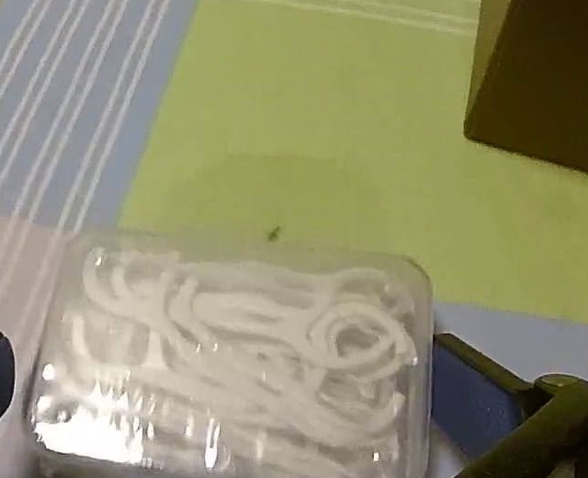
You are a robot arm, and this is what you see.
Input: Need depth of pixel <477, 371> from the camera.
Options: 11.3 centimeters | 24.3 centimeters
Output: 11.3 centimeters
Input: Please tell me the depth of pixel <141, 11> as seen from the camera.
Options: 10.3 centimeters | 2.2 centimeters | 22.2 centimeters | 4.8 centimeters
Output: 22.2 centimeters
Input: Please tell me the depth of pixel <23, 319> as seen from the camera.
Options: 8.7 centimeters | 12.3 centimeters | 17.2 centimeters
Output: 17.2 centimeters
Input: For this image, determine the depth of pixel <27, 185>.
Options: 19.0 centimeters | 31.6 centimeters | 52.6 centimeters | 87.6 centimeters
Output: 19.0 centimeters
Input: Give the depth of pixel <553, 142> relative to the camera.
Options: 19.1 centimeters | 41.1 centimeters
Output: 19.1 centimeters
Input: How far is pixel <245, 133> from me, looking through this camera?
Options: 20.1 centimeters | 39.3 centimeters
Output: 20.1 centimeters
Input: What's the depth of pixel <56, 194> in this frame?
Options: 32.1 centimeters | 11.2 centimeters | 18.9 centimeters | 54.4 centimeters
Output: 18.9 centimeters
